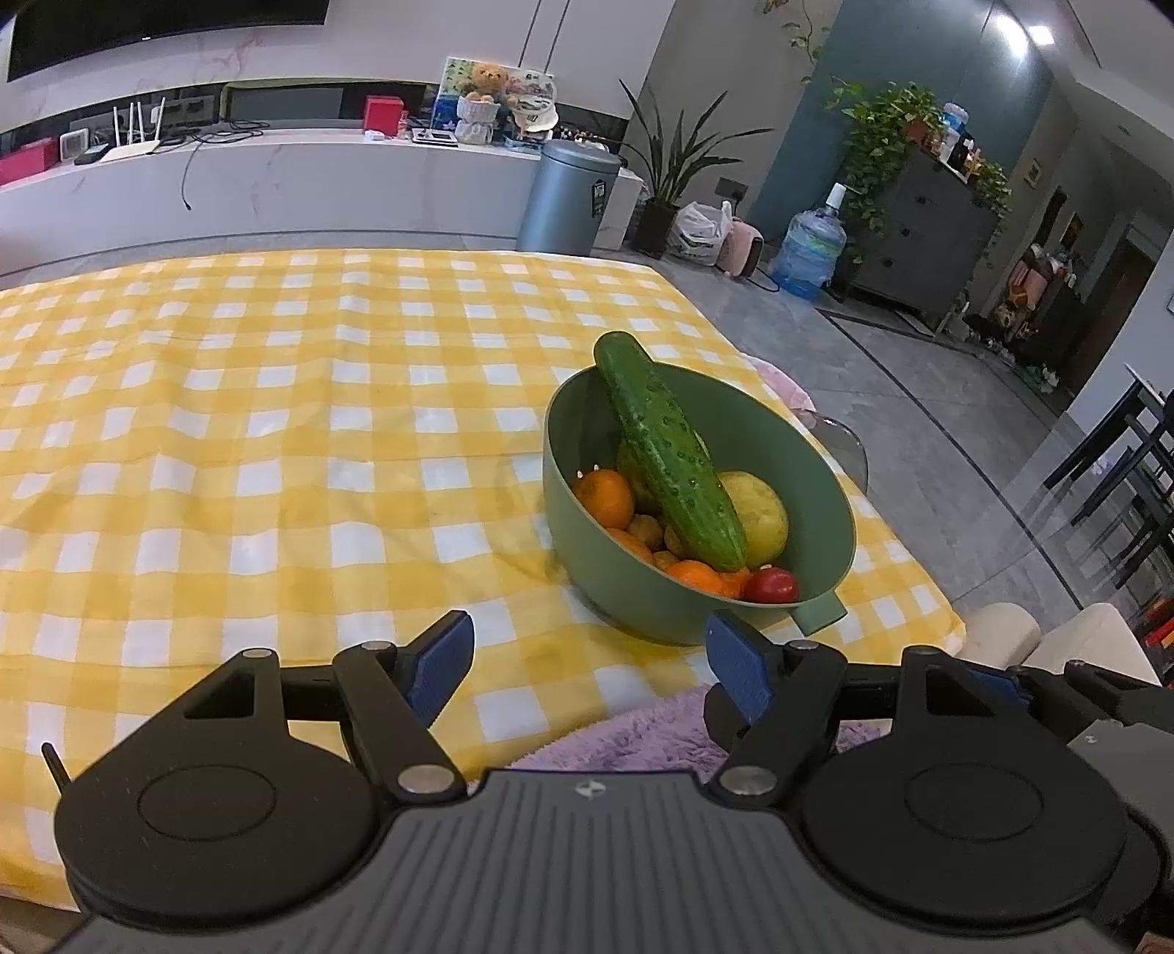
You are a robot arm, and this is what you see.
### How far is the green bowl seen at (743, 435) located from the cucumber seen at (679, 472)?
Roughly 11.0 centimeters.

